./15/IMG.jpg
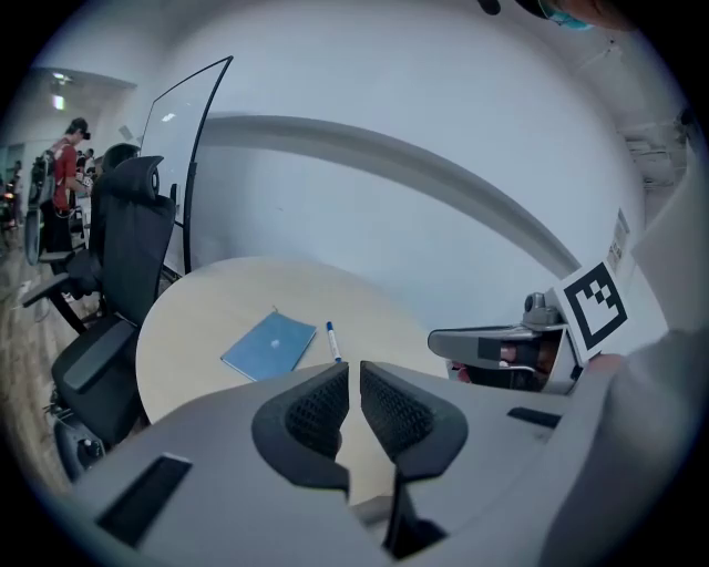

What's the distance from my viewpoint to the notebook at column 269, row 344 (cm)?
39.2 cm

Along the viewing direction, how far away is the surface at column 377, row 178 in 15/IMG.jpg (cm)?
85.1 cm

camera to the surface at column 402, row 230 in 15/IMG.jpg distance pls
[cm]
93.6 cm

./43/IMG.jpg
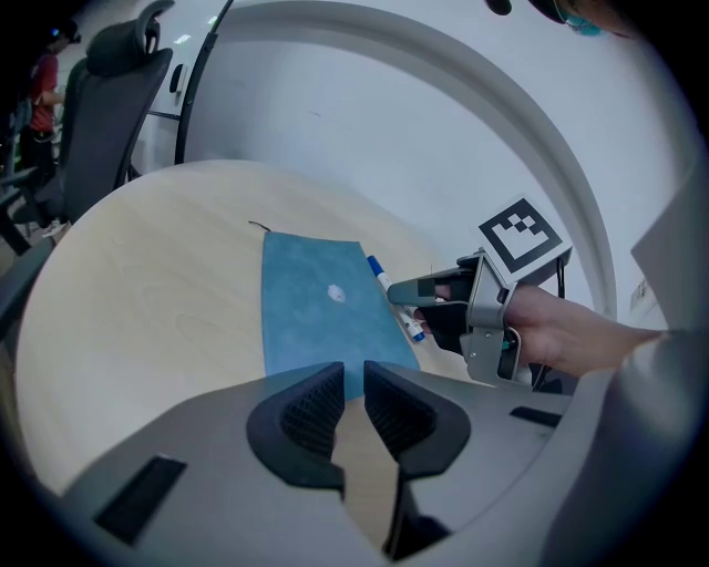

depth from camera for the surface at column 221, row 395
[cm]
5.3 cm

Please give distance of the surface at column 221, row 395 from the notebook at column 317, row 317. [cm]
11.6 cm

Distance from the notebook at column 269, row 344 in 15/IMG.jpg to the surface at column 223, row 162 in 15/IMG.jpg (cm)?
141.1 cm

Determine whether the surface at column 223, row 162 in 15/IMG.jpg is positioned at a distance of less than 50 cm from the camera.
Nope

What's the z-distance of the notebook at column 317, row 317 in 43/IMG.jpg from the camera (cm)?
16.7 cm

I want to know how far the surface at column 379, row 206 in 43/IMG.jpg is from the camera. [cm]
74.7 cm

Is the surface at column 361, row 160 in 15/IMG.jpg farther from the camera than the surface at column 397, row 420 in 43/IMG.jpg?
Yep

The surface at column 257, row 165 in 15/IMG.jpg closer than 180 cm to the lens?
Yep

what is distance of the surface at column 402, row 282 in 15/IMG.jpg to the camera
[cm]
104.7 cm

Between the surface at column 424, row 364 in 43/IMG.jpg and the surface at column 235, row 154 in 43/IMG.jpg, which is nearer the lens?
The surface at column 424, row 364 in 43/IMG.jpg

